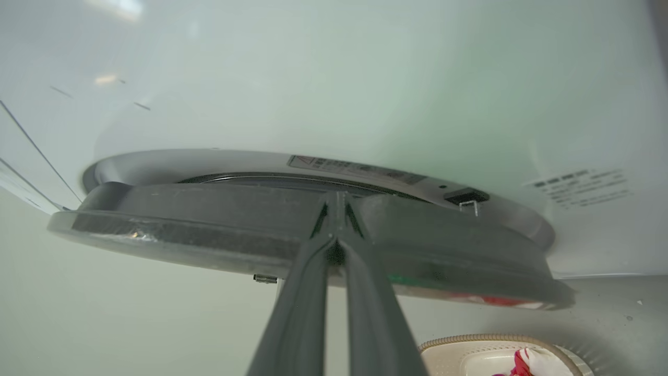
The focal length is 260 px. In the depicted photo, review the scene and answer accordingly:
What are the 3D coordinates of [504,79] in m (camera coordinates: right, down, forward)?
(0.057, -0.035, 0.083)

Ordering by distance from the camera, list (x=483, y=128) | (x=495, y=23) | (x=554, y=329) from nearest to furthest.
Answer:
1. (x=495, y=23)
2. (x=483, y=128)
3. (x=554, y=329)

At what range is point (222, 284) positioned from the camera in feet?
1.541

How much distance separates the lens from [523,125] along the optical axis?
101mm

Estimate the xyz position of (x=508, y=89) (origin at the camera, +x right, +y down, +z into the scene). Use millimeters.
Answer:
(61, -33, 87)

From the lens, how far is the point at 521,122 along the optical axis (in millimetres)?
100

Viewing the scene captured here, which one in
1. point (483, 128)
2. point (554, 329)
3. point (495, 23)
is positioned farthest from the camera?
point (554, 329)

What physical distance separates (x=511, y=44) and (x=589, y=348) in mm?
624

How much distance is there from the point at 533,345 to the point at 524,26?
1.735ft

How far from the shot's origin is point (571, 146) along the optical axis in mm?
111

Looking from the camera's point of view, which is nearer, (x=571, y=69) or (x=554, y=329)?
(x=571, y=69)

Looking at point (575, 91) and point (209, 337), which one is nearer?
point (575, 91)

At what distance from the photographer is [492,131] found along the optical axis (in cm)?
10.4

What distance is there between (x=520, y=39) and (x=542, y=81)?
0.022 meters

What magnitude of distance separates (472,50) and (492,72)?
13mm

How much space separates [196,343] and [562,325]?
675mm

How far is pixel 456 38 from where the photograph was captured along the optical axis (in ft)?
0.232

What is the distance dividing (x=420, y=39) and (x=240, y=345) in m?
0.576

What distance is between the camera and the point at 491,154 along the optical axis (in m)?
0.113

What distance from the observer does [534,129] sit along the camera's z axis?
0.337 feet

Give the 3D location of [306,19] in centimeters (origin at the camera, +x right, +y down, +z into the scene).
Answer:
(-0.7, -4.5, 6.9)

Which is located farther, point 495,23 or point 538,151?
point 538,151

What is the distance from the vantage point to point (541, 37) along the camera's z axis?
6.9cm
